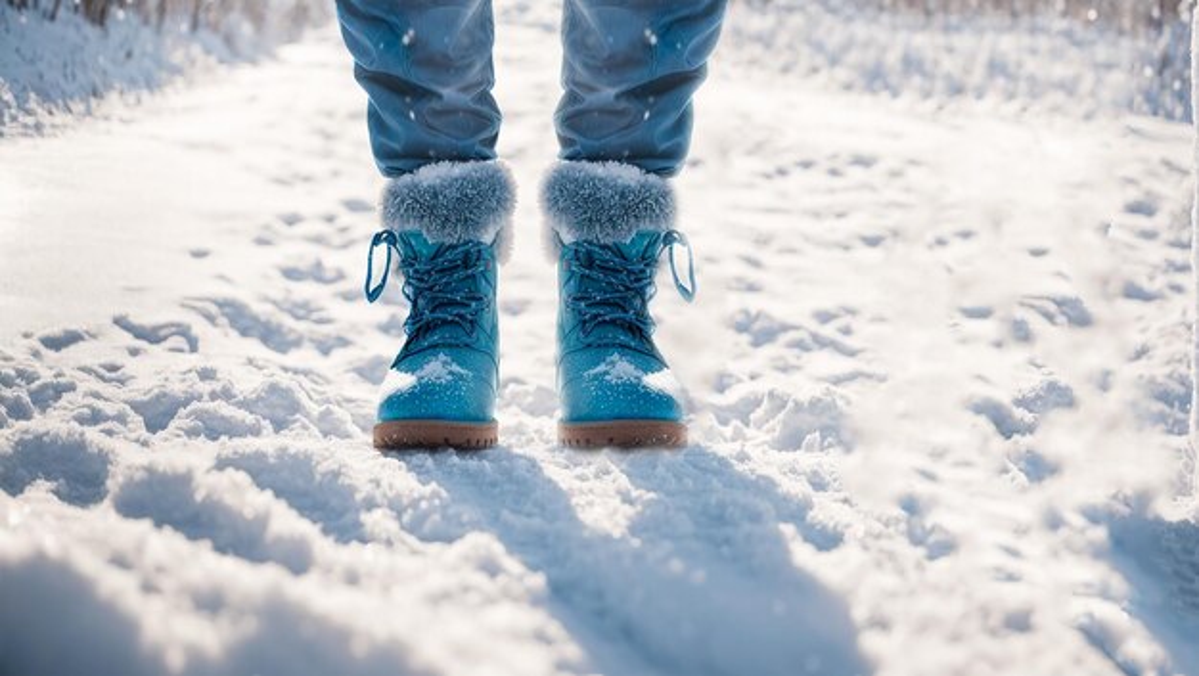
Input: Give me the width of the blue boot at pixel x=443, y=305, please. [centimeters] Format: JSON
Output: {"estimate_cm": 10.4}
Input: Could you tell me how far apart the boot sole at pixel x=623, y=433 and the blue boot at pixel x=443, y=305 really are? [centimeters] Format: JSON
Output: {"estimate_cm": 18.5}
